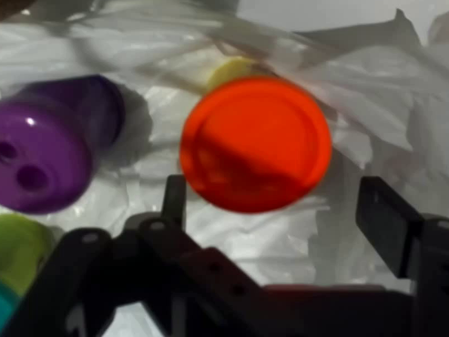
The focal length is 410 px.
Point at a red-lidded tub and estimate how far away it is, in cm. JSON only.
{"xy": [255, 144], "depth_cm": 13.7}
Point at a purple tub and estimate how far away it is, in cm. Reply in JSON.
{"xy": [28, 156], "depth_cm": 13.9}
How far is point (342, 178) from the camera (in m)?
0.199
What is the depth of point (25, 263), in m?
0.198
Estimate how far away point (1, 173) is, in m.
0.143
